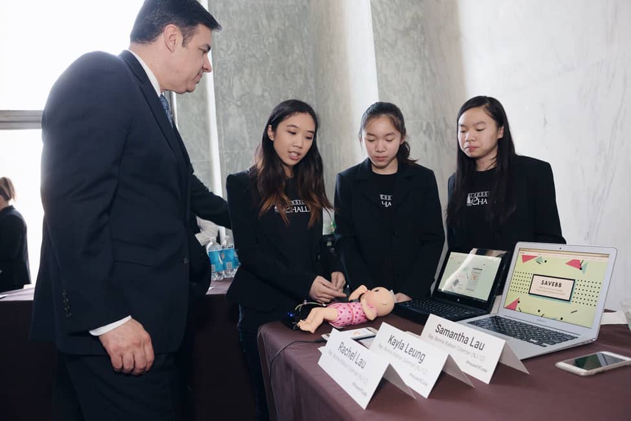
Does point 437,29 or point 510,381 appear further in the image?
point 437,29

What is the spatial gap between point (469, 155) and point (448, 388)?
1.09 meters

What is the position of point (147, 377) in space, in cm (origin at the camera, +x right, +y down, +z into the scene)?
(-36, 36, 102)

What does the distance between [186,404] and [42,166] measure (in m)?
1.55

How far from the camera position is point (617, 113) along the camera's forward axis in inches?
70.9

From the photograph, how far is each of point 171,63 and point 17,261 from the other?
311 cm

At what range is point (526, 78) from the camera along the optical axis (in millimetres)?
2229

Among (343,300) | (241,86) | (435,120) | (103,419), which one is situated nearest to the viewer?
(103,419)

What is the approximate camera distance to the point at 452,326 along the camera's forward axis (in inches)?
36.6

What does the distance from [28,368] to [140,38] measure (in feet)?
7.08

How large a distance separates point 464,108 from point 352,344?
1214mm

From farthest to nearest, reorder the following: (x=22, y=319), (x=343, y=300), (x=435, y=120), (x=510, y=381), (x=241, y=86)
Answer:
(x=241, y=86) → (x=435, y=120) → (x=22, y=319) → (x=343, y=300) → (x=510, y=381)

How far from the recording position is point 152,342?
39.9 inches

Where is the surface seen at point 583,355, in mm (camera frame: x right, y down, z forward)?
(517, 279, 906)

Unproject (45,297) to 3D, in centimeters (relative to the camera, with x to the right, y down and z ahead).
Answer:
(-60, 19, 104)

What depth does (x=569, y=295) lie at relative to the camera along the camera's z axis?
3.38 ft

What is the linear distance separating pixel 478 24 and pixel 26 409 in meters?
3.18

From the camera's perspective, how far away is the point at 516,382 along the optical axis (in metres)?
0.80

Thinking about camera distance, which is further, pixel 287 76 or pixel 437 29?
pixel 287 76

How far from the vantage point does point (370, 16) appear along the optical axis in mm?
2928

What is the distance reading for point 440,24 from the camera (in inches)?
112

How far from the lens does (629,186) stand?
179cm
